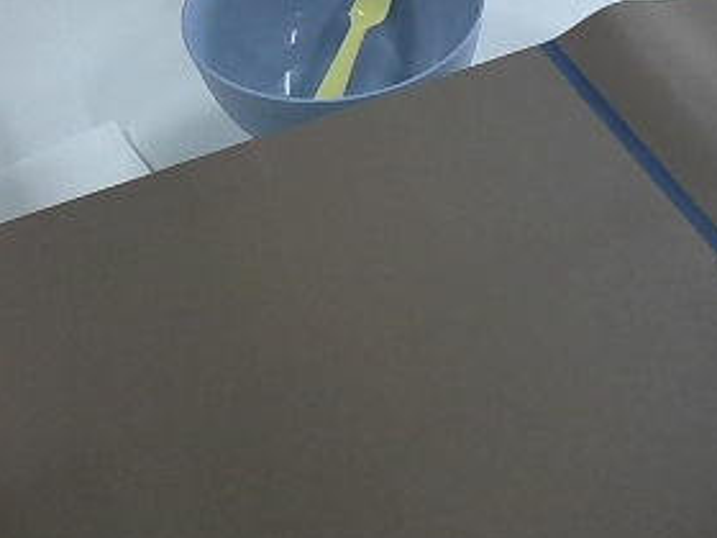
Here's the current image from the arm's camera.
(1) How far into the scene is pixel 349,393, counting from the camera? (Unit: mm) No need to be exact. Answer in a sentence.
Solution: In camera coordinates, pixel 349,393 has a depth of 553mm.
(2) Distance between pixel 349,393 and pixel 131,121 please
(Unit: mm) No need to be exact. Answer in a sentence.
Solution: Measured in 3D, the distance from pixel 349,393 to pixel 131,121 is 371mm.
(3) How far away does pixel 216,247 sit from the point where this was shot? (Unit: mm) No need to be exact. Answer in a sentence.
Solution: In camera coordinates, pixel 216,247 has a depth of 621mm.
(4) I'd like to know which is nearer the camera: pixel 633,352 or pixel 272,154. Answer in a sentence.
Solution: Of pixel 272,154 and pixel 633,352, the one nearer the lens is pixel 633,352.
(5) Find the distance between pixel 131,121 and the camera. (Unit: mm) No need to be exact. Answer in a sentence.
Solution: The distance from the camera to pixel 131,121 is 849mm.
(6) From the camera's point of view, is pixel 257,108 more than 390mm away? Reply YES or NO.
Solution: YES
